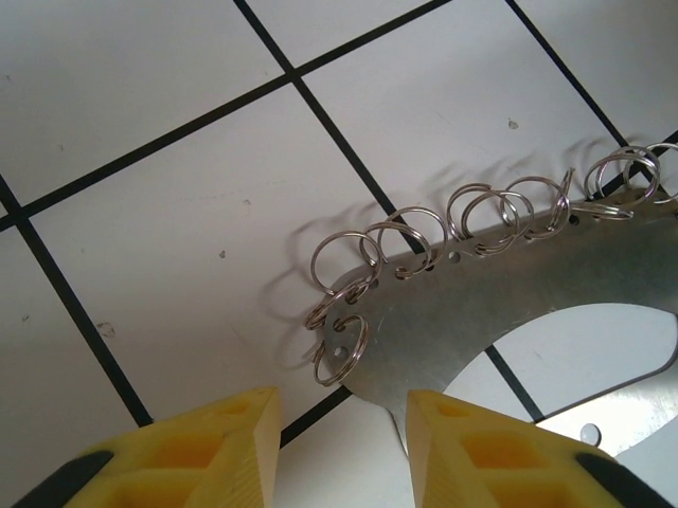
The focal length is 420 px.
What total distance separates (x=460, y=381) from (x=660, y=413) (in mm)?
74

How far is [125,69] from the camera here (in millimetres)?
141

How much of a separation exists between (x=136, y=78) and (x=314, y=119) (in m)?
0.062

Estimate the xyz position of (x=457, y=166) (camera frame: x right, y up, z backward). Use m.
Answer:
(0.044, 0.033, -0.153)

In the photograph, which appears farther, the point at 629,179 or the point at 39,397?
the point at 629,179

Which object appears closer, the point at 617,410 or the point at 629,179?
the point at 617,410

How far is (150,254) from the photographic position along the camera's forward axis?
13.0 cm

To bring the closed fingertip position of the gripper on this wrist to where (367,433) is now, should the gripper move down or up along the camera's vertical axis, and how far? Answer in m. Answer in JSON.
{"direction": "down", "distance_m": 0.020}

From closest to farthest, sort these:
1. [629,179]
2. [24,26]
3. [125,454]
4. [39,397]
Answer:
[125,454] < [39,397] < [24,26] < [629,179]

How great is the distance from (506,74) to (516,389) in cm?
12.0

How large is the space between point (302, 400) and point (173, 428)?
60 millimetres

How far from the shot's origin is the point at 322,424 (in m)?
0.127

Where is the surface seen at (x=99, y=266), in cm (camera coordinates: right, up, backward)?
(-7.2, -0.3, -12.6)

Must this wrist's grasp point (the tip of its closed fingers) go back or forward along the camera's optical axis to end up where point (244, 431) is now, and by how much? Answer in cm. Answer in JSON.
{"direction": "back", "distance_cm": 2.3}

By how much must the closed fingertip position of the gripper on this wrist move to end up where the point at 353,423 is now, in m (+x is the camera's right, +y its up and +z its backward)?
(0.004, -0.017, -0.034)

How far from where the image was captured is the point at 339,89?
0.152 metres

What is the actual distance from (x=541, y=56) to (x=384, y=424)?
0.156 metres

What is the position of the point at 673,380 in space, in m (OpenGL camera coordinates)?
(0.120, -0.044, -0.148)

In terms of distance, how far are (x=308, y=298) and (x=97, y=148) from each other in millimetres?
83

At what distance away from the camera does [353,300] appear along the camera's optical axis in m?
0.136

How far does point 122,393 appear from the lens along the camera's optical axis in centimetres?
12.0

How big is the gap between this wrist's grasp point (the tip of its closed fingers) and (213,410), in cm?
2.9

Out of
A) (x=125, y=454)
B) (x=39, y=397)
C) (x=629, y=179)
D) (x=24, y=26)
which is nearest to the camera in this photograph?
(x=125, y=454)

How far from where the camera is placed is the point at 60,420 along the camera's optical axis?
11.6cm

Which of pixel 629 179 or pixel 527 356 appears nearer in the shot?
pixel 527 356

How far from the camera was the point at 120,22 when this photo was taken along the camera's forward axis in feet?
0.474

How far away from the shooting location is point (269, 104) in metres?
0.147
